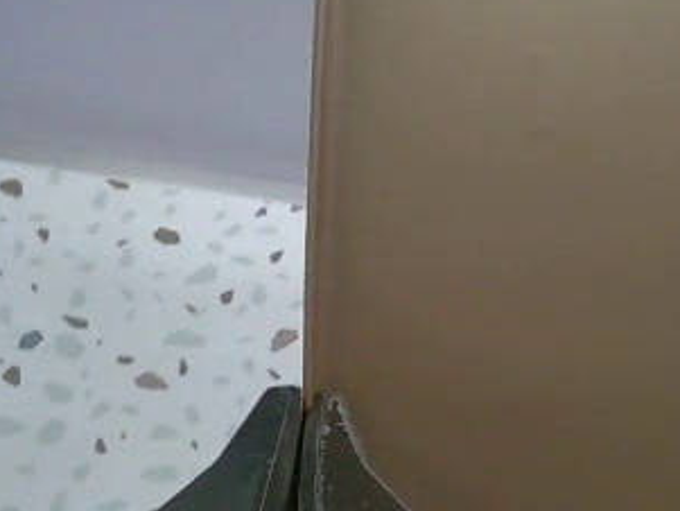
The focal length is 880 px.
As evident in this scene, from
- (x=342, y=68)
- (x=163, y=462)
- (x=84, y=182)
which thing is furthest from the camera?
(x=84, y=182)

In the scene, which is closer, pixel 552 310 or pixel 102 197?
pixel 552 310

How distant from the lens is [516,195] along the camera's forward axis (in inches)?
5.51

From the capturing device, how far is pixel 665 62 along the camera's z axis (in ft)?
0.455

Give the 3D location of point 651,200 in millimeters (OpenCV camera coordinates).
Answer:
(51, -9, 143)

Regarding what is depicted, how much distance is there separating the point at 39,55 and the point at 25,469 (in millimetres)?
277

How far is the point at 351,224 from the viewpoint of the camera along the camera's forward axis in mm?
138

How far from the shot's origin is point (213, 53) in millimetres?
584

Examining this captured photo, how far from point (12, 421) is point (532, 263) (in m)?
0.445

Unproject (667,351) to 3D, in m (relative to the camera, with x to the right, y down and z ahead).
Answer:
(0.056, 0.016, 0.149)

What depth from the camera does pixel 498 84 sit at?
13.6cm

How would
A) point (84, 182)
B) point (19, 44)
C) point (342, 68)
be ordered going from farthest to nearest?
point (84, 182) → point (19, 44) → point (342, 68)

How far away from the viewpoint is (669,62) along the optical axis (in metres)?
0.139

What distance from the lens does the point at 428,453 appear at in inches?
5.80

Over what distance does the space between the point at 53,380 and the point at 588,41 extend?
18.30 inches

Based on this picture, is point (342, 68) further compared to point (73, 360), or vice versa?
point (73, 360)

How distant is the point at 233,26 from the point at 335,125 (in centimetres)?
45.5

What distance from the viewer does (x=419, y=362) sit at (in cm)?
14.3

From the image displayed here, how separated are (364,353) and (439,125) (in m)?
0.038

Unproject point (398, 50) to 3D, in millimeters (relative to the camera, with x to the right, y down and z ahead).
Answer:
(9, -31, 134)

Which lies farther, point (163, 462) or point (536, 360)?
point (163, 462)

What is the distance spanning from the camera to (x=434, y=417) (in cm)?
14.6
